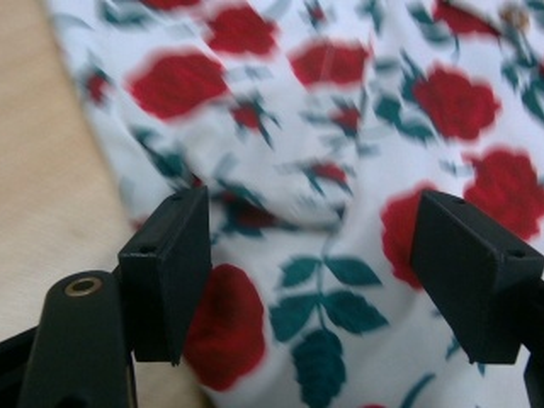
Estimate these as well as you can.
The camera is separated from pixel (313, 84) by 11.7 cm.
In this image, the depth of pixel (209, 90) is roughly 11.3 cm.
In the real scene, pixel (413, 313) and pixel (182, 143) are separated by 7.6 cm, point to point.
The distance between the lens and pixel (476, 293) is 6.8 cm.
